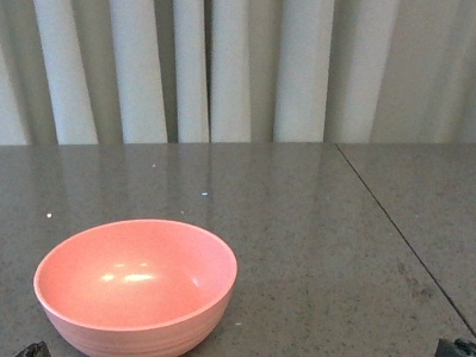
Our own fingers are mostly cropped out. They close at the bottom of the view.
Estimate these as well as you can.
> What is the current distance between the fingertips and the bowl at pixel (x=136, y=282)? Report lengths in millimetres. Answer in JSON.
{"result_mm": 290}
